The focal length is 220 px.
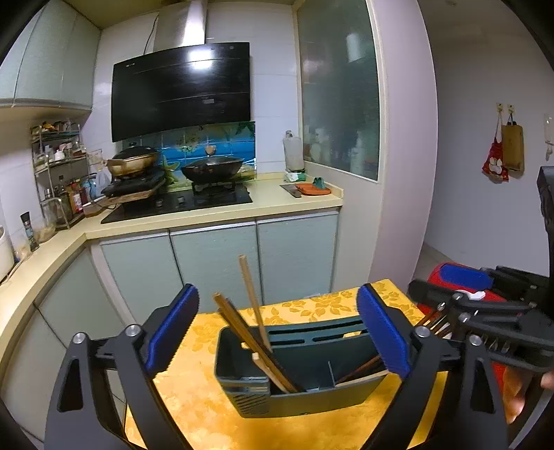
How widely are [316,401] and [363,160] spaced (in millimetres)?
780

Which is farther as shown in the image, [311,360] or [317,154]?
[317,154]

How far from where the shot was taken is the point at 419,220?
2.511 ft

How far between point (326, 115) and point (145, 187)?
36.79 inches

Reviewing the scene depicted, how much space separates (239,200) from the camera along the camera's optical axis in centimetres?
93.0

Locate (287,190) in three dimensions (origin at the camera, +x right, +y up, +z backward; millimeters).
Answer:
(54, 179, -1095)

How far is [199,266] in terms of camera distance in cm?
88.4

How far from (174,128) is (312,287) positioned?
3.824 ft

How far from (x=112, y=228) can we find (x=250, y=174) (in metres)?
0.893

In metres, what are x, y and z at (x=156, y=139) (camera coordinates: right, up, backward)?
(-0.745, 0.536, -1.105)

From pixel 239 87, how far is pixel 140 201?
2.726ft

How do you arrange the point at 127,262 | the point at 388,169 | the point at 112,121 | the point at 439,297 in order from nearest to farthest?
1. the point at 439,297
2. the point at 388,169
3. the point at 127,262
4. the point at 112,121

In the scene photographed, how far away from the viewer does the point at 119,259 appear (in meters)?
0.767

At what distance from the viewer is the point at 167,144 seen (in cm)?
114.0

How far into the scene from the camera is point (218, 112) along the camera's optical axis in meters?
1.049

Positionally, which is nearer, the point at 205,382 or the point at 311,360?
the point at 311,360

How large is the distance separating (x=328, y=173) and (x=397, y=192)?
420mm

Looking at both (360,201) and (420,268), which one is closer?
(360,201)

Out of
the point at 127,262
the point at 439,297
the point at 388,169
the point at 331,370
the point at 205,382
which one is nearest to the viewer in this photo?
the point at 439,297

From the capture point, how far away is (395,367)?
6.0 cm

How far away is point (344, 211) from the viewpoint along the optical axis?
3.056 feet

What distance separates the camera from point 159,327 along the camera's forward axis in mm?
73

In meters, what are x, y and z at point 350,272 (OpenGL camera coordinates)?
(0.338, -0.216, -0.937)
